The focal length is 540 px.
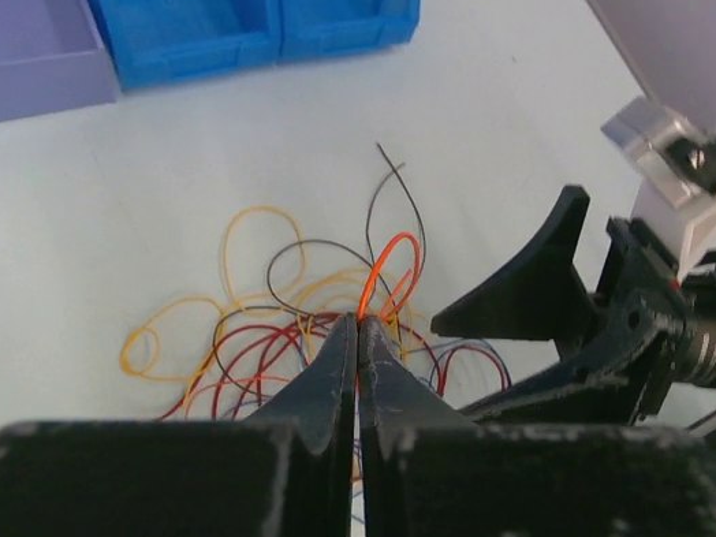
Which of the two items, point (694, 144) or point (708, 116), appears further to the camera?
point (708, 116)

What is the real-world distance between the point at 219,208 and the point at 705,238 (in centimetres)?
39.0

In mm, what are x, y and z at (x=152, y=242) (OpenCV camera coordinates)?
(-181, -23, 470)

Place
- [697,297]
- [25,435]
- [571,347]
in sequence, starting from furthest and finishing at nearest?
[571,347], [697,297], [25,435]

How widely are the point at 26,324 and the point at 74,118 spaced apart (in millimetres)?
196

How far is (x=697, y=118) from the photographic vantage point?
28.43 inches

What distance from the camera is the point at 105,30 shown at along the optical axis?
17.55 inches

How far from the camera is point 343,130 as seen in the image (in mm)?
562

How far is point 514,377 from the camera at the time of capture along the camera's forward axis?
0.51 metres

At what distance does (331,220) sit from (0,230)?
282 mm

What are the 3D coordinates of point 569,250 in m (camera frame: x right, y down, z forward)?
(0.122, -0.010, 0.306)

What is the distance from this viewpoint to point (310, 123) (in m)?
0.55

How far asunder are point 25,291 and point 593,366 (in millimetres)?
423

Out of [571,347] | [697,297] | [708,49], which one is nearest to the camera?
[697,297]

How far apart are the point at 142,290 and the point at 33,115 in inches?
7.66

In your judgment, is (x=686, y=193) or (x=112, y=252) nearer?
(x=686, y=193)

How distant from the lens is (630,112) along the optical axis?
0.773 feet

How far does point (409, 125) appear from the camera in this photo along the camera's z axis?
585 millimetres

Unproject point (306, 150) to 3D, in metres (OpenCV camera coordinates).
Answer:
(-0.052, -0.119, 0.541)

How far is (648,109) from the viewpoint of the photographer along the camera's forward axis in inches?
8.95

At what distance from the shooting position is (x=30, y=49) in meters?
0.50

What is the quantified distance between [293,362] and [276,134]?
0.23 meters

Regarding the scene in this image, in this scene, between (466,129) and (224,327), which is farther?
(466,129)
